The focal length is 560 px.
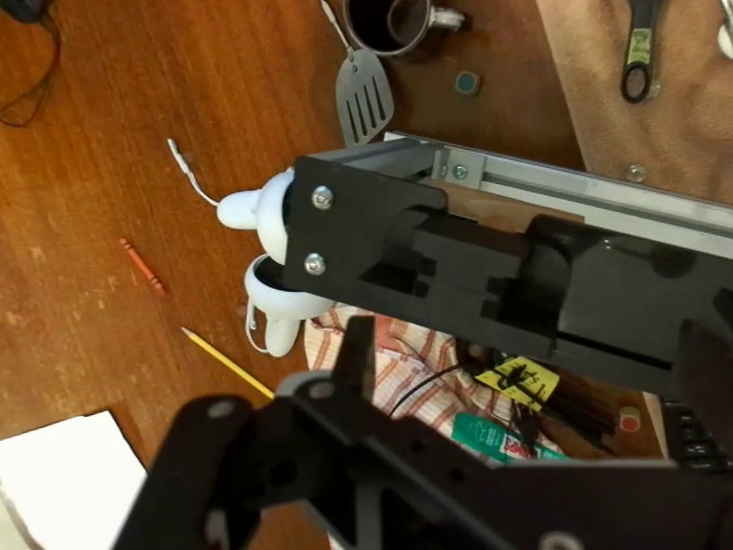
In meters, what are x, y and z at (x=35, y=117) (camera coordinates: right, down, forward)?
(-0.392, -0.188, 0.708)

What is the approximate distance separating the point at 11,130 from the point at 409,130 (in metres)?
0.50

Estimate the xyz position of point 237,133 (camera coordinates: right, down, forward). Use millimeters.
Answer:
(-140, -155, 628)

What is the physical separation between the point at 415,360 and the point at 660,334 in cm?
34.7

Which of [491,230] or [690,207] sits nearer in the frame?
[491,230]

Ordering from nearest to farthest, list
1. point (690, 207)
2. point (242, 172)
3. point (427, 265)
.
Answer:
point (427, 265) → point (690, 207) → point (242, 172)

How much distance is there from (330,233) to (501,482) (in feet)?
0.84

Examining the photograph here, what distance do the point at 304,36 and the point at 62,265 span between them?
44.0 cm

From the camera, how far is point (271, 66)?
0.59 meters

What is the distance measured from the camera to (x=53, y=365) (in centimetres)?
81.7

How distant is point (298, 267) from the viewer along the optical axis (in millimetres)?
340

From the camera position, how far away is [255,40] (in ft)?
1.94

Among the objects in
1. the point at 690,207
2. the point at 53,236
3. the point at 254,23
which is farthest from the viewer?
the point at 53,236

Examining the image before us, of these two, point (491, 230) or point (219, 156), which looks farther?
point (219, 156)

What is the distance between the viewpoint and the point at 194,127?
25.31 inches

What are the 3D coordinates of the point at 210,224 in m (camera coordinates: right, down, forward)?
(-0.180, -0.058, 0.671)

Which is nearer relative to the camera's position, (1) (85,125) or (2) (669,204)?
(2) (669,204)

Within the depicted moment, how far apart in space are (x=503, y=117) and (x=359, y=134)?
142 millimetres

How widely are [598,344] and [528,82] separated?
310 mm

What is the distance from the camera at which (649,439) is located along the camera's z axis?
1.831 feet

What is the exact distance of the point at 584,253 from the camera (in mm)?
282

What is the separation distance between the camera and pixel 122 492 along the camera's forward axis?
839 millimetres

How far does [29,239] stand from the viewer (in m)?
0.77
